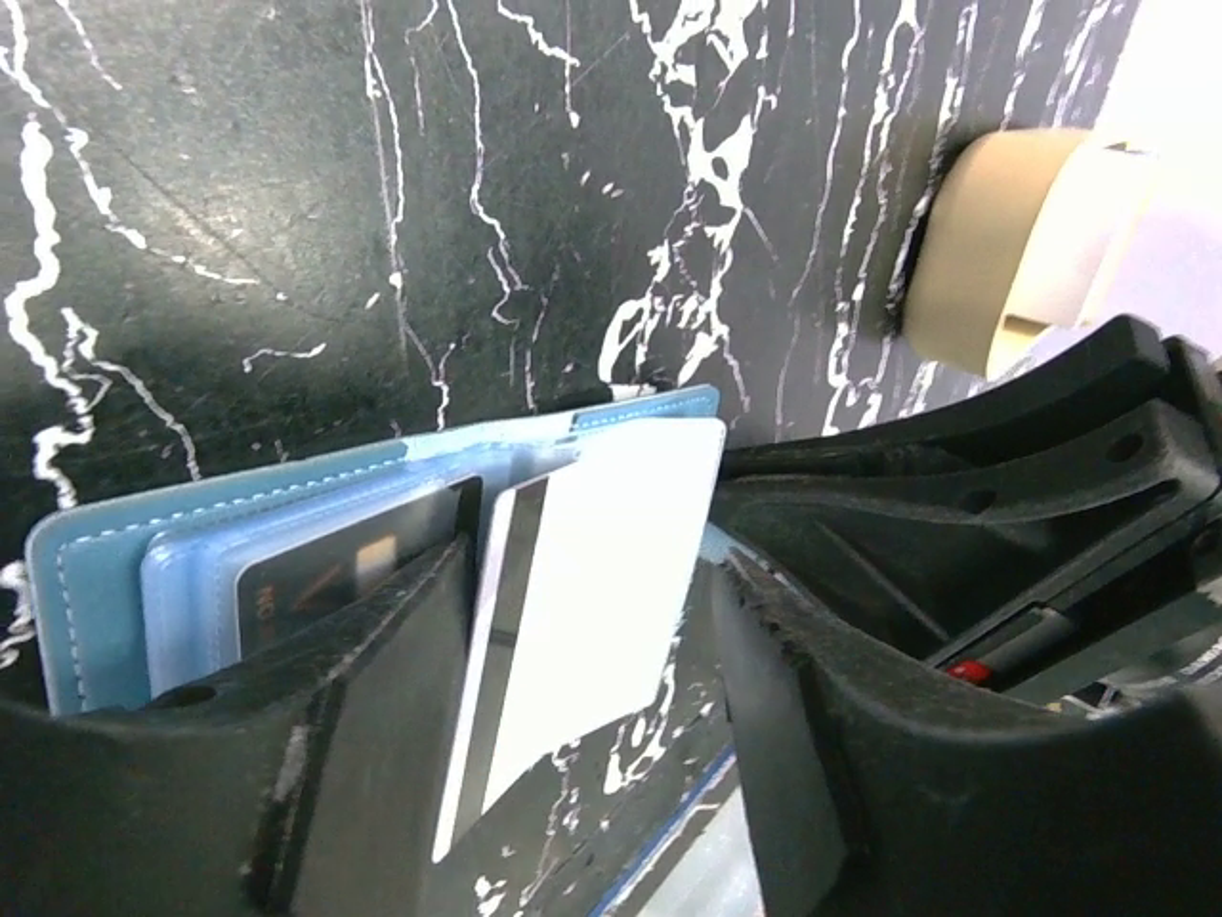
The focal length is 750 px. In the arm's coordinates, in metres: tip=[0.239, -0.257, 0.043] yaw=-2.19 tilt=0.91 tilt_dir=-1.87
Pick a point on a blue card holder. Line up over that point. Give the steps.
Blue card holder: pixel (86, 553)
Spot straight below the gripper: (542, 532)
Error right in the image ≈ -0.071 m
Error up in the image ≈ 0.036 m (measured parallel to the ground, though from here the point appears below the landing spot)
Image right, in the arm's axes = (cos(yaw), sin(yaw)) = (cos(-2.19), sin(-2.19)) = (-0.580, -0.814)
Image up, in the arm's axes = (-sin(yaw), cos(yaw)) = (0.814, -0.580)
Move = error right · image right + error up · image up = -0.071 · (-0.580, -0.814) + 0.036 · (0.814, -0.580) = (0.070, 0.037) m
New position = tip + move = (0.239, -0.257) + (0.070, 0.037) = (0.309, -0.220) m
Distance to move = √(0.070² + 0.037²) = 0.079 m
Already lined up (within 0.02 m)? 0.079 ≥ 0.02, so no
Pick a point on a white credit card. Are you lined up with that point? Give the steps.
White credit card: pixel (592, 545)
Spot straight below the gripper: (542, 532)
Error right in the image ≈ 0.015 m
Error up in the image ≈ -0.013 m
Image right, in the arm's axes = (cos(yaw), sin(yaw)) = (cos(-2.19), sin(-2.19)) = (-0.580, -0.814)
Image up, in the arm's axes = (-sin(yaw), cos(yaw)) = (0.814, -0.580)
Move = error right · image right + error up · image up = 0.015 · (-0.580, -0.814) + (-0.013) · (0.814, -0.580) = (-0.019, -0.005) m
New position = tip + move = (0.239, -0.257) + (-0.019, -0.005) = (0.220, -0.262) m
Distance to move = √((-0.019)² + (-0.005)²) = 0.01965 m
Lined up (within 0.02 m)? 0.01965 < 0.02, so yes
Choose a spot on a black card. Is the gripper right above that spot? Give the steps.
Black card: pixel (291, 591)
Spot straight below the gripper: (542, 532)
Error right in the image ≈ -0.051 m
Error up in the image ≈ 0.021 m (measured parallel to the ground, though from here the point appears below the landing spot)
Image right, in the arm's axes = (cos(yaw), sin(yaw)) = (cos(-2.19), sin(-2.19)) = (-0.580, -0.814)
Image up, in the arm's axes = (-sin(yaw), cos(yaw)) = (0.814, -0.580)
Move = error right · image right + error up · image up = -0.051 · (-0.580, -0.814) + 0.021 · (0.814, -0.580) = (0.047, 0.029) m
New position = tip + move = (0.239, -0.257) + (0.047, 0.029) = (0.286, -0.228) m
Distance to move = √(0.047² + 0.029²) = 0.055 m
Lined up (within 0.02 m)? 0.055 ≥ 0.02, so no
